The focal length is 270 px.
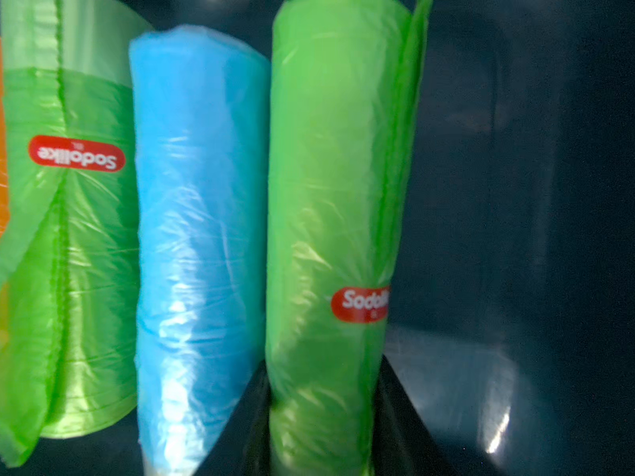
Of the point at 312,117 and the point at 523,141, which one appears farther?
the point at 523,141

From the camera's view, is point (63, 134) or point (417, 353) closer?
point (63, 134)

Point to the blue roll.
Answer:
(196, 206)

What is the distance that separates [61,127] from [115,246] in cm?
3.8

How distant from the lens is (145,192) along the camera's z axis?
3.02 inches

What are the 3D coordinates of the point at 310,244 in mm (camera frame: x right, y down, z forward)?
(-2, 1, 65)

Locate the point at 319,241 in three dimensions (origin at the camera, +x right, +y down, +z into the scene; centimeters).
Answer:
(0.0, 0.1, 6.4)

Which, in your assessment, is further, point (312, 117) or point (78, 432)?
point (78, 432)

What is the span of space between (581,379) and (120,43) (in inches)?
7.65

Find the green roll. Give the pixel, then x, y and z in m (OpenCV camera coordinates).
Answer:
[332,185], at (0.003, -0.012, 0.062)

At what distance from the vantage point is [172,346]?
0.254 feet

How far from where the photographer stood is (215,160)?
72mm

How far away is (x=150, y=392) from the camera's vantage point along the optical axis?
0.081 m

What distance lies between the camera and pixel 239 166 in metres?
0.075

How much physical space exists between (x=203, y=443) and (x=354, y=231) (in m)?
0.074

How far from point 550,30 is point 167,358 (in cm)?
15.6

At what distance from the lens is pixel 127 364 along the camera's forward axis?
0.324 feet

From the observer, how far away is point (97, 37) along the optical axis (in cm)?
8.0

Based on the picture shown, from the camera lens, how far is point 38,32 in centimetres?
7.6
